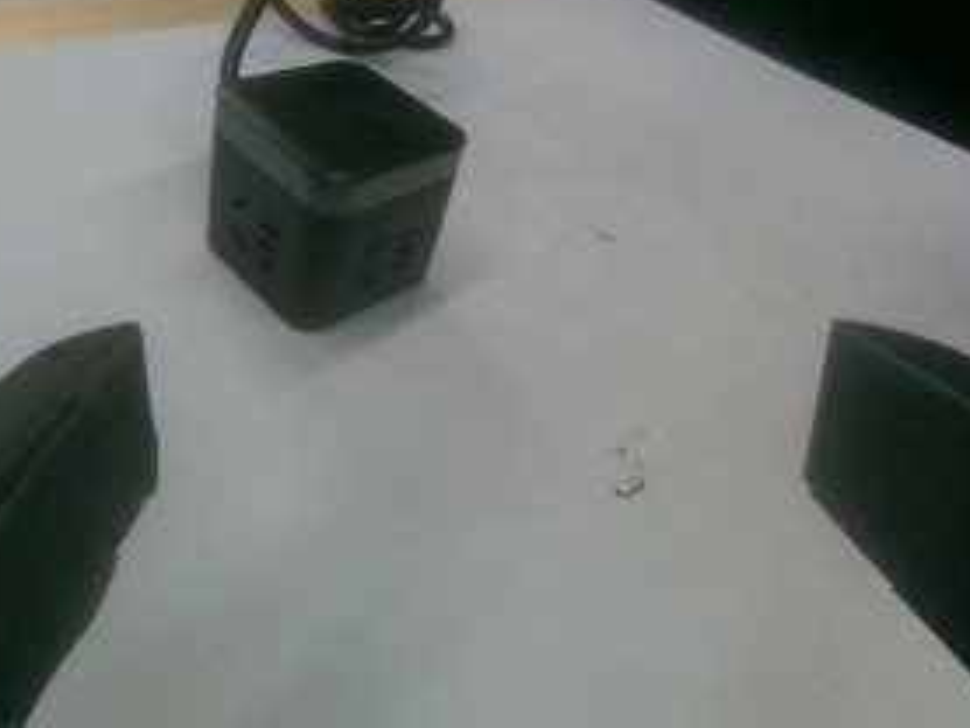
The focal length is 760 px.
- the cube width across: 0.074 m
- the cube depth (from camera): 0.204 m
